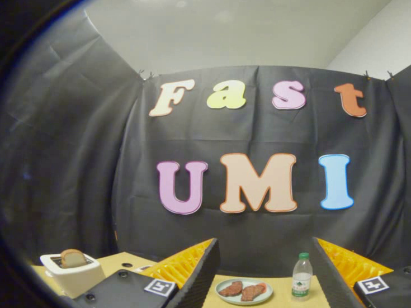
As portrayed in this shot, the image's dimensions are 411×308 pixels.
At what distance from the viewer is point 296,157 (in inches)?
30.86

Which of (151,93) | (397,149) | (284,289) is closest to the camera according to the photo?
(284,289)

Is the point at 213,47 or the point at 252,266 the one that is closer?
the point at 252,266

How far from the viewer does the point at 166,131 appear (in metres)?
1.095

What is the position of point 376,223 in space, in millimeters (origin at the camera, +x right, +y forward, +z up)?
(718, 480, -349)

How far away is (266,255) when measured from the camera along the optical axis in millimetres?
688

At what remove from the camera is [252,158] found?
2.826 ft

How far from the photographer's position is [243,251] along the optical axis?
28.99 inches

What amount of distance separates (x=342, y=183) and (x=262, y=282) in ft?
2.012

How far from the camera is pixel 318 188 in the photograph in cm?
69.5

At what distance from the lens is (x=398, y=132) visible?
0.557 metres

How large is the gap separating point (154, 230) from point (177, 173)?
0.390 metres

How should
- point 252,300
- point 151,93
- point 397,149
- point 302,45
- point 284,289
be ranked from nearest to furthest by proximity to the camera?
point 252,300, point 284,289, point 397,149, point 151,93, point 302,45

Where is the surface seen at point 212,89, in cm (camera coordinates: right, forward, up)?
(1.9, 110.1, 46.1)

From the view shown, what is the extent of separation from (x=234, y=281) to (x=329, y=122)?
0.975 m

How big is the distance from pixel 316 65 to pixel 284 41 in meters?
0.716

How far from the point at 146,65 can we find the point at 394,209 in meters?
3.509

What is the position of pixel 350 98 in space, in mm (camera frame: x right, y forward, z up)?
(786, 769, 404)

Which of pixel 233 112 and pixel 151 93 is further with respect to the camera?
pixel 151 93

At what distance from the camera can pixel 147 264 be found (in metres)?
0.763

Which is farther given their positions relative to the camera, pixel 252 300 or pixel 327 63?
pixel 327 63

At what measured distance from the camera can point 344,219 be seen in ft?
1.901

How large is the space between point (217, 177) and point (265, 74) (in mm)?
777
